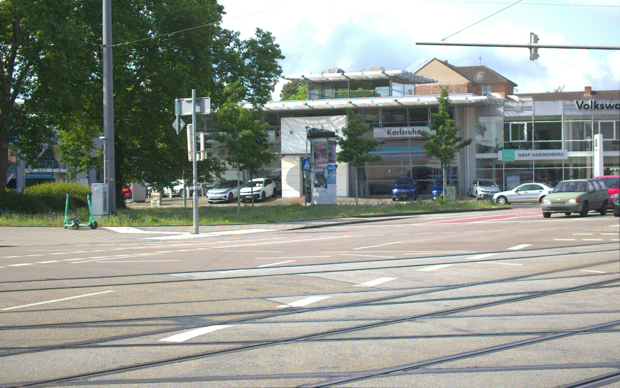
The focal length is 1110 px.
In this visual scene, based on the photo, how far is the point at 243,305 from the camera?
13721 millimetres

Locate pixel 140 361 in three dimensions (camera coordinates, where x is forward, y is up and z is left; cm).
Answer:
(959, -148, 145)

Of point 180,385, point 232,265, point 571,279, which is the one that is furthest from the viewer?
point 232,265

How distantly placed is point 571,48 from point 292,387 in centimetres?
2936

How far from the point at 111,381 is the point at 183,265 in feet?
39.1

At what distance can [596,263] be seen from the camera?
19.9 meters

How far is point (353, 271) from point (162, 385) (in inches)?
418

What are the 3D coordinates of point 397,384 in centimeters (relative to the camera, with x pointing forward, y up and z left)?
(824, -144, -67)

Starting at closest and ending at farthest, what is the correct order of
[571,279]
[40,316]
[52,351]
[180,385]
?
[180,385], [52,351], [40,316], [571,279]

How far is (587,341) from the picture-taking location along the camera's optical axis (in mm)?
10225

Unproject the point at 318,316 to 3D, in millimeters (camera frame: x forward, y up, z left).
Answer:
(12637, -1434, -119)

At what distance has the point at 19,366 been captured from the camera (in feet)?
30.7

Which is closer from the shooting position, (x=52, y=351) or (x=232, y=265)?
(x=52, y=351)

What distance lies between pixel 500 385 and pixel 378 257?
1389 centimetres

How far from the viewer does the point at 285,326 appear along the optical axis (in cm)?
1164

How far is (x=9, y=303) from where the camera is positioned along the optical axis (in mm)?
14501

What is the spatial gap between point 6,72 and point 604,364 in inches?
1976

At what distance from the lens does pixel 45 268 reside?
20.3m

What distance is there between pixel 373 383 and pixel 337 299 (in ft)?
20.0

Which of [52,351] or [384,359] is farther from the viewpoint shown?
[52,351]

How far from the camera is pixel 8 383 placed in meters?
8.72

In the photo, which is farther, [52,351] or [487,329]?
[487,329]

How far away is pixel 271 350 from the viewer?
10057 millimetres
